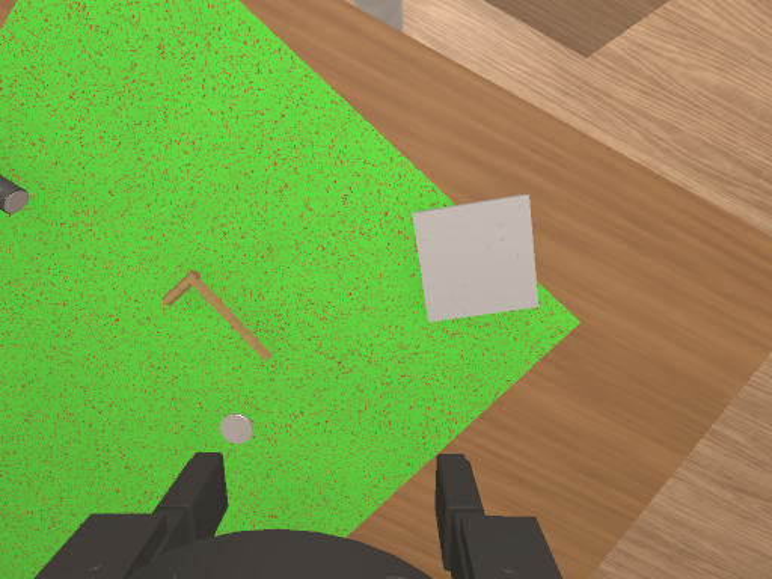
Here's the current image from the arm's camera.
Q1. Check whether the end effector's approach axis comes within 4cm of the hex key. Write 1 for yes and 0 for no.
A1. 0

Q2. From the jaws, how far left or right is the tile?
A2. 6.3cm to the right, approximately.

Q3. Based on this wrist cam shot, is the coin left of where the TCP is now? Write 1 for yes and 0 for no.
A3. 1

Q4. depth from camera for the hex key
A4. The camera is 22.6cm from the hex key.

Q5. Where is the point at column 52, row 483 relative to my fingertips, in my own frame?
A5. Head 18.5cm to the left, 7.8cm down and 9.7cm forward.

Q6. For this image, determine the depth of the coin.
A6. About 24.6cm.

